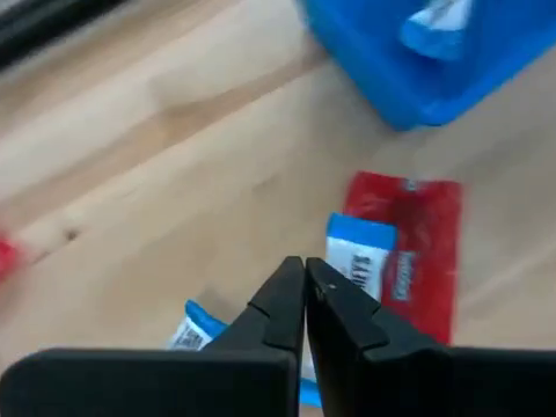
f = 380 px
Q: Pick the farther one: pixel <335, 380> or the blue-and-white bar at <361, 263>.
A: The blue-and-white bar at <361, 263>
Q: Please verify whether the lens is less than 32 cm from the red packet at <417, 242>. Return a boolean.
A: True
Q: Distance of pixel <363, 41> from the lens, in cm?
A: 15.7 cm
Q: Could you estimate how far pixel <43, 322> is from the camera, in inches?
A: 8.0 in
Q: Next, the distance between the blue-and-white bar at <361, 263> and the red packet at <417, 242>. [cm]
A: 3.4 cm
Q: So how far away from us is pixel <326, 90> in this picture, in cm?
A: 21.3 cm
